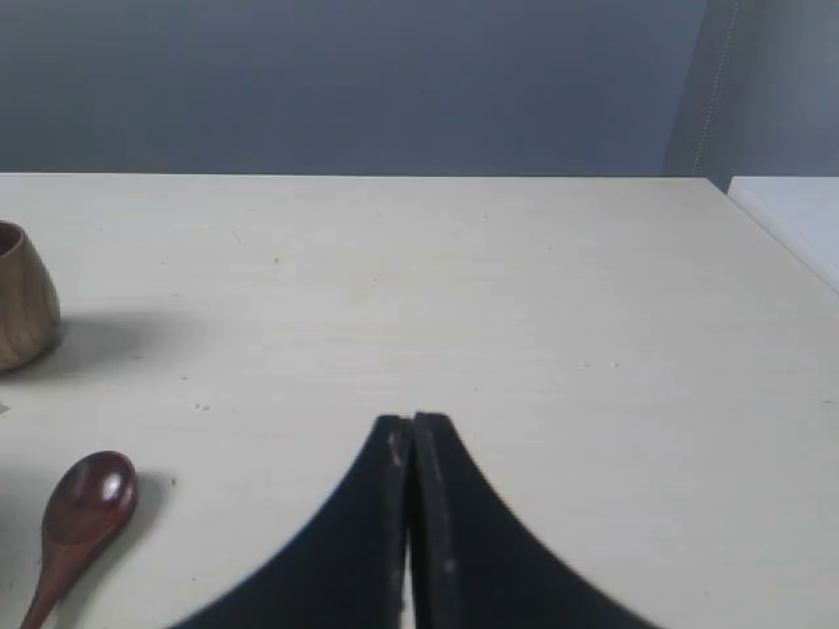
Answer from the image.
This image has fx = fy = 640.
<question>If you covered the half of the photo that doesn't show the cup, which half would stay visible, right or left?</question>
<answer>left</answer>
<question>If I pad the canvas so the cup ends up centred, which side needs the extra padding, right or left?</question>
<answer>left</answer>
